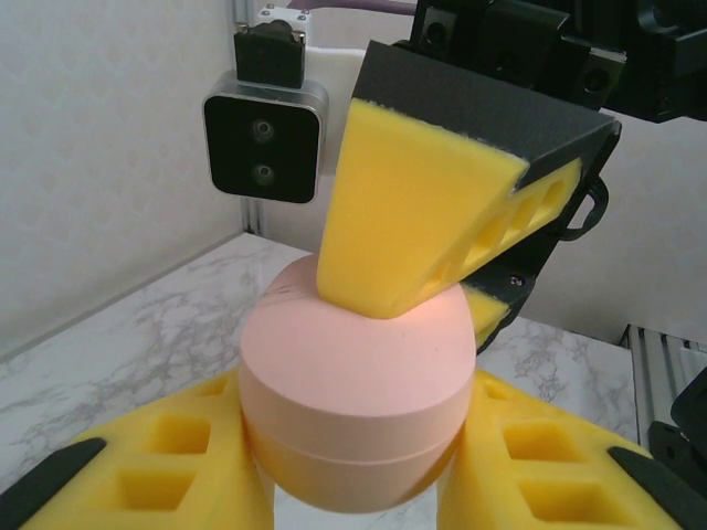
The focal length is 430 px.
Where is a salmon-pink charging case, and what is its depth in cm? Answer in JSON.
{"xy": [355, 400], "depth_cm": 5.9}
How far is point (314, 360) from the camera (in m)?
0.06
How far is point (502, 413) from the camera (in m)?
0.07
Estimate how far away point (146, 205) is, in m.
0.70
